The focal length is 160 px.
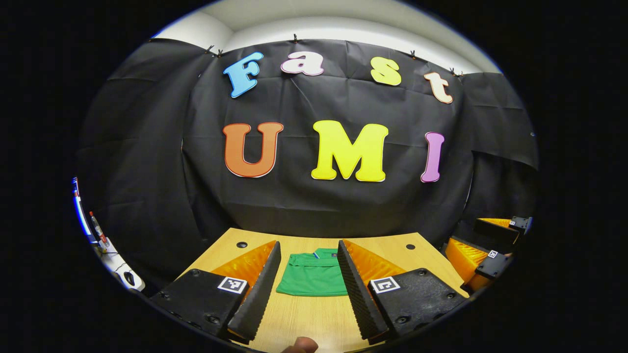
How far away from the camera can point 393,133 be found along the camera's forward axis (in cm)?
65.7

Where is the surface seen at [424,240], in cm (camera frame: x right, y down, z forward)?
(62.8, 39.1, 65.2)

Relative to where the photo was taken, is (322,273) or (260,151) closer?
(322,273)

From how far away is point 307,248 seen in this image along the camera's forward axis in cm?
66.3

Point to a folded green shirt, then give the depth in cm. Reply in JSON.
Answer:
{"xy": [309, 277], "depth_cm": 46.5}

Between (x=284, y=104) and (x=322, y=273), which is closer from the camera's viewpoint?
(x=322, y=273)

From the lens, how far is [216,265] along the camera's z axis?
0.439 metres

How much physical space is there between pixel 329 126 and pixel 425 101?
0.578 meters

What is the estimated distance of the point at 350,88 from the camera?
646mm

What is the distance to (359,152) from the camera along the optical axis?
0.684 m

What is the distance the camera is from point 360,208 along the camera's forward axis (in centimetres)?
71.4

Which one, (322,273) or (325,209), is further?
(325,209)

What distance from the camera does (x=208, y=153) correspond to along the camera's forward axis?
66.5cm

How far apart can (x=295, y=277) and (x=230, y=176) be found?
0.595 meters

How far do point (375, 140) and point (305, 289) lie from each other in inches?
29.45

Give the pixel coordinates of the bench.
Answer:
[314,318]

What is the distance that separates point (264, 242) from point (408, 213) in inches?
29.75

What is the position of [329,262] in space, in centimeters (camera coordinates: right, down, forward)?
(6.8, 38.2, 55.8)

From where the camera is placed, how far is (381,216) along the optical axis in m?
0.723
